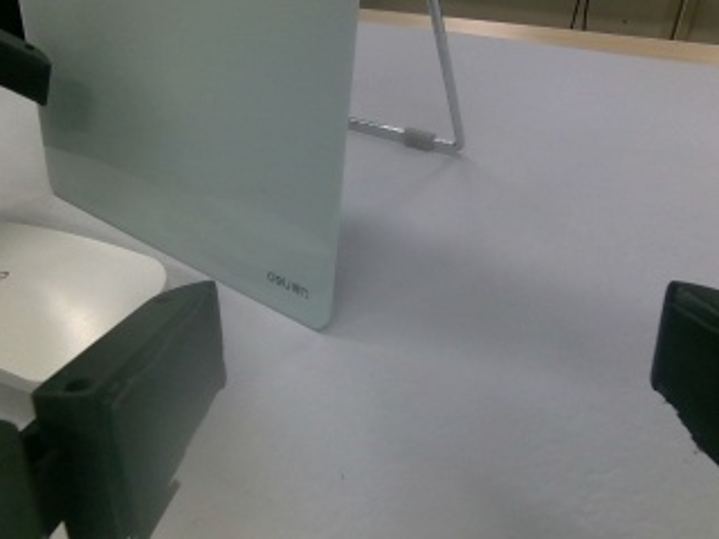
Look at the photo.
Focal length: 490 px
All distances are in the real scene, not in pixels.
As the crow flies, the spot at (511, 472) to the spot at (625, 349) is 0.066 m.
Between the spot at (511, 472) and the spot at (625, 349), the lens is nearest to the spot at (511, 472).
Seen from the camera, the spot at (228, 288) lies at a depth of 0.218 m.
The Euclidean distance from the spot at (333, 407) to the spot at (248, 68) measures 0.121 m.
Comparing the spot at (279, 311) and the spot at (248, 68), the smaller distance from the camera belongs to the spot at (248, 68).
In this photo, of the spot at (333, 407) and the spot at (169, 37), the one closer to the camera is the spot at (333, 407).
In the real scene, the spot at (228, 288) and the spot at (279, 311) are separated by 0.031 m, point to point.
